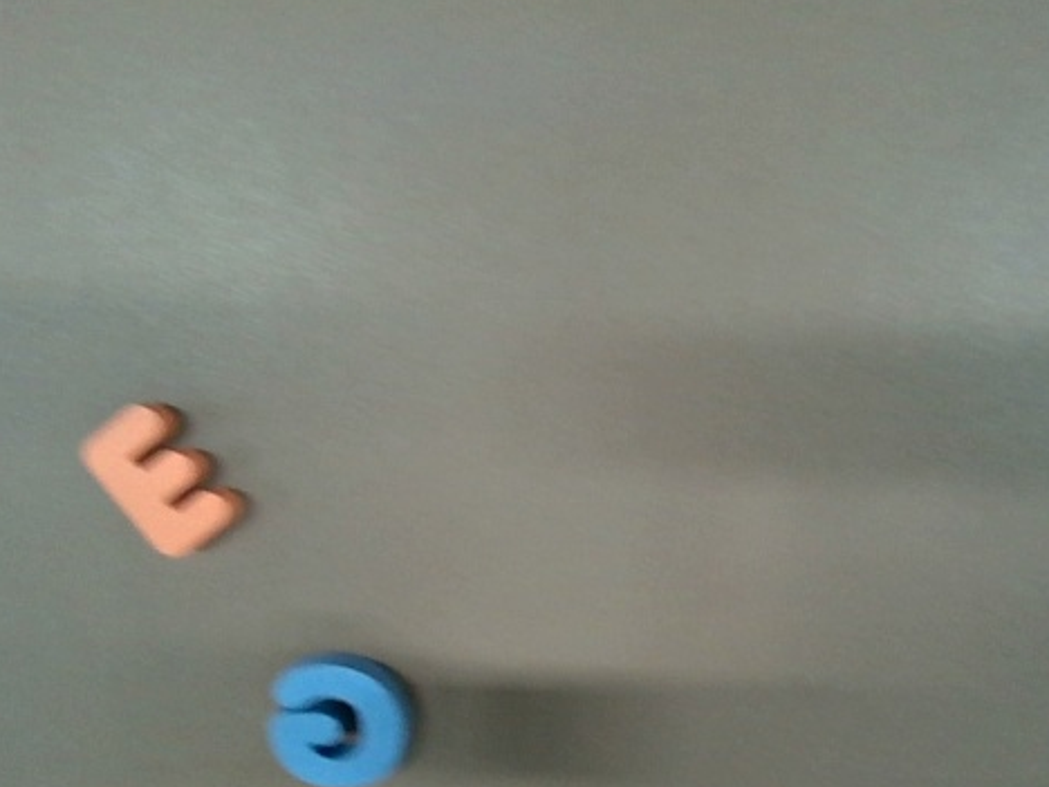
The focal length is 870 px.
the orange letter at (164, 480) span across (centimeters) = 2.2
range the orange letter at (164, 480) to the blue letter at (341, 720) (centimeters) = 6.8
length of the orange letter at (164, 480) (centimeters) = 3.4
the orange letter at (164, 480) camera distance (centimeters) = 19.2
